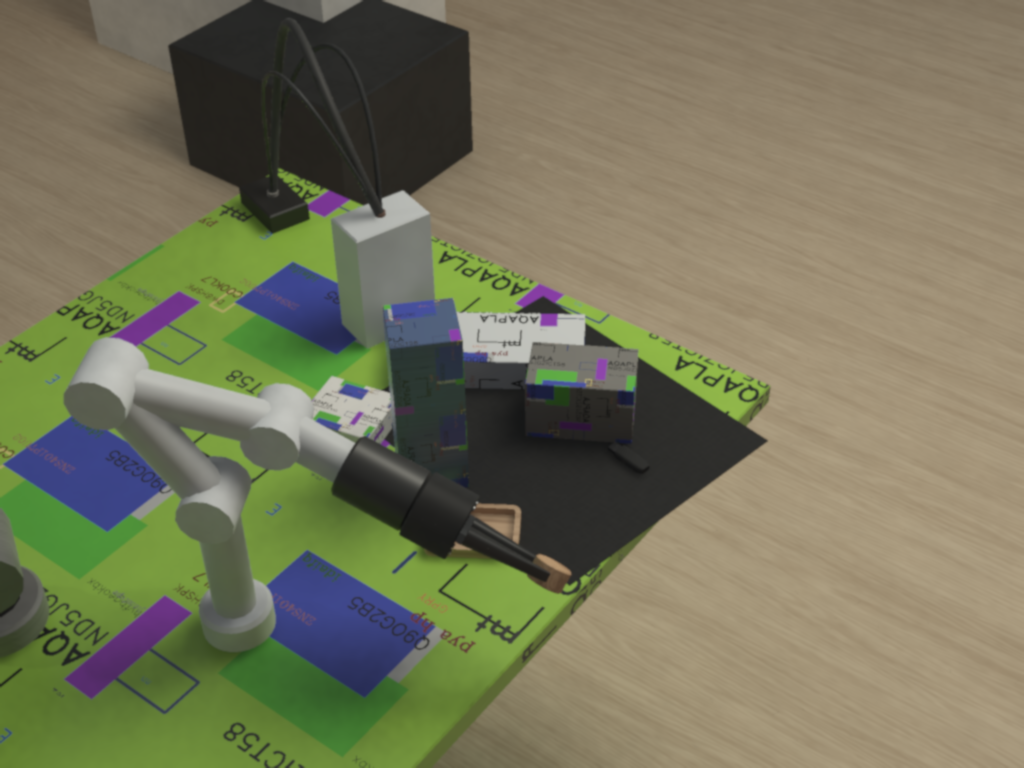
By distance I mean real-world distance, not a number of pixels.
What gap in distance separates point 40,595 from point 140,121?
7.077 feet

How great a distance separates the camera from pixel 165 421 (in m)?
1.263

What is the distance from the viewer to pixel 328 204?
1.980 meters

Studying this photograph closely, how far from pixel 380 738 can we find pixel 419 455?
31.5 centimetres

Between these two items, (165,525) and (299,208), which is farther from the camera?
(299,208)

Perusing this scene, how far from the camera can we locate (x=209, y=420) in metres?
1.274

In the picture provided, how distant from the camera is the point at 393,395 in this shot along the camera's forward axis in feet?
4.825

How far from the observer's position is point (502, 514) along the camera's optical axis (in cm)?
153.8

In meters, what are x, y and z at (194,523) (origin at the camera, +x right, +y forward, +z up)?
(-0.280, 1.301, -0.123)

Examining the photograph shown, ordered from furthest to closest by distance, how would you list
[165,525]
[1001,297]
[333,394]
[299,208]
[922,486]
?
1. [1001,297]
2. [922,486]
3. [299,208]
4. [333,394]
5. [165,525]

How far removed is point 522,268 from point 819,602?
982 mm

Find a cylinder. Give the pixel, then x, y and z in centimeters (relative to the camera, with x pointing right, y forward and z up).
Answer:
[555,574], at (3.8, 130.5, -16.8)

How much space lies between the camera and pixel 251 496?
1.568m

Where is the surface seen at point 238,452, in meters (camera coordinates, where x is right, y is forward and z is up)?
(-0.300, 1.619, -0.075)

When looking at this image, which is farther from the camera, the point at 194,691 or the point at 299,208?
the point at 299,208

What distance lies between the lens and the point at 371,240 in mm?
1658

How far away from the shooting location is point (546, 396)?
5.215 ft

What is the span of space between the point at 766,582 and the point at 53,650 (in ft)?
4.049
